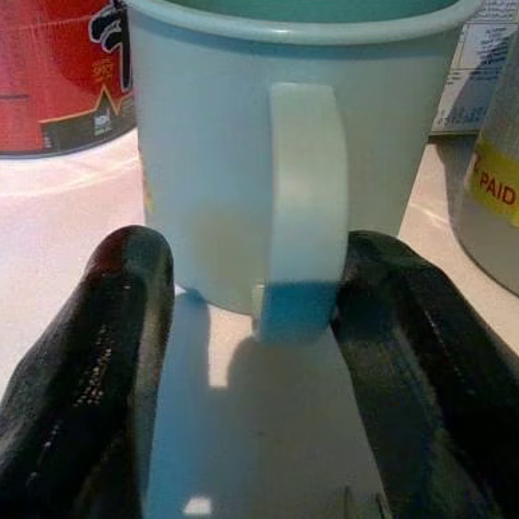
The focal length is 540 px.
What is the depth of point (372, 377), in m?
0.081
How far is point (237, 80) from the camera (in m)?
0.103
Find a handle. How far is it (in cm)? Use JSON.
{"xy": [304, 201], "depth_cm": 7.7}
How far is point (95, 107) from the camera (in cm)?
20.7
